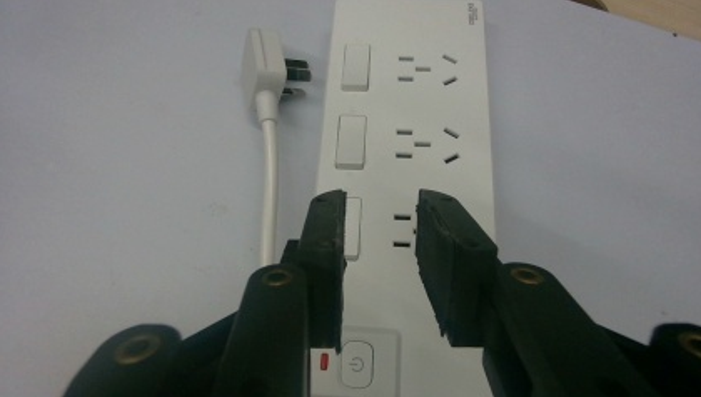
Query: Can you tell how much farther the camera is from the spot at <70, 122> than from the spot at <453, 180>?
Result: ~5.1 centimetres
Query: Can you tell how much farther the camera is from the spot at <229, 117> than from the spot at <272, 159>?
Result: ~3.6 centimetres
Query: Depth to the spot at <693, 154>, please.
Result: ~19.3 centimetres
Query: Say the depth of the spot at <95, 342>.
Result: ~18.3 centimetres
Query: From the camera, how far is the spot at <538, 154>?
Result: ~19.8 centimetres
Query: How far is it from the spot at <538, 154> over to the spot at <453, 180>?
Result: ~6.3 centimetres
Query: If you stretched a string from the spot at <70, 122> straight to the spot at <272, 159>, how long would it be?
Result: ~14.3 centimetres
